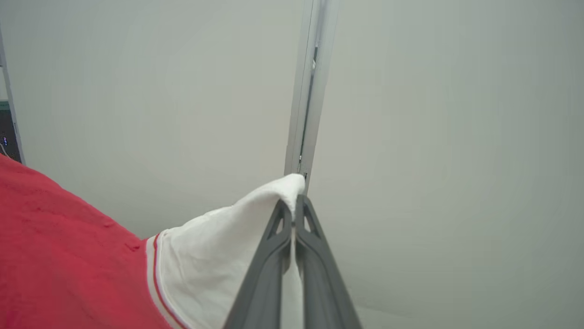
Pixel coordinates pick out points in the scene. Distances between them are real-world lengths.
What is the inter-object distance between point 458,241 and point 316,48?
0.572 metres

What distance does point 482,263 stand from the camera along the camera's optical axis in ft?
1.782

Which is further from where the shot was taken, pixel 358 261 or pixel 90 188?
pixel 90 188

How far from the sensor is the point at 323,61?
0.549 metres

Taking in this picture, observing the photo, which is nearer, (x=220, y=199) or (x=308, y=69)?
(x=308, y=69)

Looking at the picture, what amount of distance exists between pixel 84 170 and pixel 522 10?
1.223 metres

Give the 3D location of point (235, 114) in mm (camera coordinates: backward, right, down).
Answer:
(-611, -146, -129)

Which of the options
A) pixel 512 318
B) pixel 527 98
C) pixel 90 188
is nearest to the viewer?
pixel 527 98

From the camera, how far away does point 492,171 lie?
0.509m

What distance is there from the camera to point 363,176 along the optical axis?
574 mm

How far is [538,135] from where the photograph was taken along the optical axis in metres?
0.478

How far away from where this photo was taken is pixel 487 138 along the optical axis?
50.2 centimetres

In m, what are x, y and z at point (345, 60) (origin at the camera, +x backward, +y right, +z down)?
(-0.538, 0.119, -0.232)

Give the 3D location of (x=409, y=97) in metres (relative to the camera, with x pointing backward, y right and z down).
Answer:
(-0.523, 0.260, -0.148)

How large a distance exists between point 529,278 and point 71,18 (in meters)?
1.401

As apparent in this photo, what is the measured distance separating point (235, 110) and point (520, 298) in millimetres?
868

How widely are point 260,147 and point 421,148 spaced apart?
38.8 centimetres

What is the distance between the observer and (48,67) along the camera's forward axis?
2.295 feet

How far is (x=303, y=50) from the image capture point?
21.70 inches

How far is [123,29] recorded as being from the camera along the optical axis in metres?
0.628

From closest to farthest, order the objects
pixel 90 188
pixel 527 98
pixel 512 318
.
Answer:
pixel 527 98
pixel 512 318
pixel 90 188

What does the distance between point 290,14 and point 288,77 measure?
13.2 centimetres

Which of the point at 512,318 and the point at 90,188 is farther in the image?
the point at 90,188
